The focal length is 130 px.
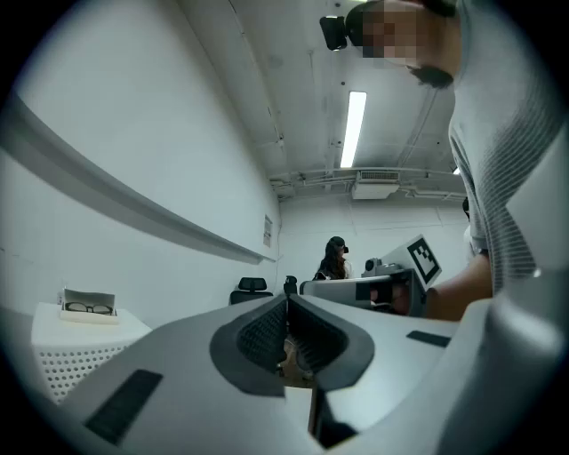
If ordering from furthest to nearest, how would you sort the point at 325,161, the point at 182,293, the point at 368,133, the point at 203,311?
the point at 325,161, the point at 368,133, the point at 203,311, the point at 182,293

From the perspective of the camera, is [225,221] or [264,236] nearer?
[225,221]

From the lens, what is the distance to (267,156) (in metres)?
2.267

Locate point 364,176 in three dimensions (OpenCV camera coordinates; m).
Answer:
(1.588, -0.981, 2.314)

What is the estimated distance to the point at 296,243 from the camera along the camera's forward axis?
292.0cm

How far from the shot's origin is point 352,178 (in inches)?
104.05

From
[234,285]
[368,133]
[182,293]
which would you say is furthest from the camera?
[368,133]

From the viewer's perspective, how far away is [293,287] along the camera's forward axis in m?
2.395

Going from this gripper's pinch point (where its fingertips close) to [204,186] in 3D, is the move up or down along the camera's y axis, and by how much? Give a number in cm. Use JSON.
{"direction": "up", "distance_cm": 39.3}

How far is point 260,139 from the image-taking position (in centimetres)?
192.2

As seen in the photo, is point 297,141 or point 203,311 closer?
point 203,311

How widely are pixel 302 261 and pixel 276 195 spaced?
5.437 ft

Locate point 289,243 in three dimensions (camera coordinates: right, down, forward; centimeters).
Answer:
(11.9, 39.6, 296.2)

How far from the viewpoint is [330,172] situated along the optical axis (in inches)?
103.33

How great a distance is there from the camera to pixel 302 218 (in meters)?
3.122

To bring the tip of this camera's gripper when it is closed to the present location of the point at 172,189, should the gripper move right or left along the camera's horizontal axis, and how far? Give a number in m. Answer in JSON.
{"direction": "left", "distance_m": 0.739}

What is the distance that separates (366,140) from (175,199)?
2866 millimetres

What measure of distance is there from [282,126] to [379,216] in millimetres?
2707

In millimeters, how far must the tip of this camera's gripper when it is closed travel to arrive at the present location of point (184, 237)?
1169

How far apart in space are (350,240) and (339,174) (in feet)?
4.752

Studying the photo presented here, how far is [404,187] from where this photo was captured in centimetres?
250.1

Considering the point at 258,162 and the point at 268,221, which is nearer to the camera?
the point at 258,162

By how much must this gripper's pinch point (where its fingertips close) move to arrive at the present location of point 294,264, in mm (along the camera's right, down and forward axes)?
(217, 753, 2649)

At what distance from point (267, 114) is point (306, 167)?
1351 mm

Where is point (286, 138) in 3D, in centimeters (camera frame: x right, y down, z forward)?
(4.6, -150.7, 205.0)

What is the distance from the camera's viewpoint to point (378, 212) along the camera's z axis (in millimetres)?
2706

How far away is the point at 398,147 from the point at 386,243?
6.464 ft
